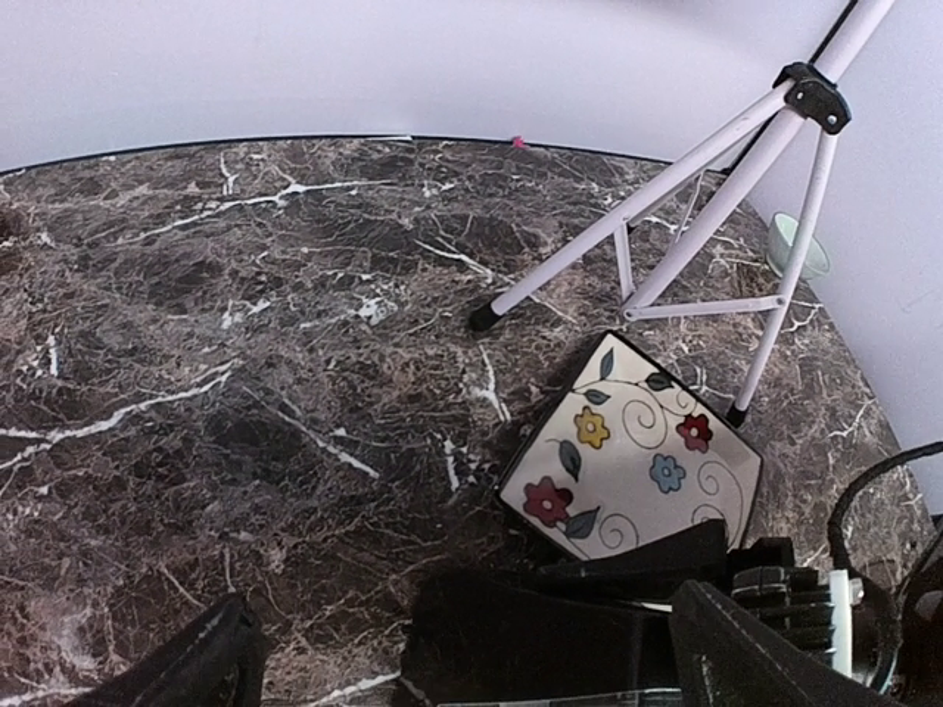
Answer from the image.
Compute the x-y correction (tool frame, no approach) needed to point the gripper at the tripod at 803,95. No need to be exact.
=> Right 218 mm; up 142 mm.
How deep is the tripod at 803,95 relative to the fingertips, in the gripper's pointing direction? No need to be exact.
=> 229 mm.
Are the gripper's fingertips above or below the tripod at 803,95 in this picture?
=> Below.
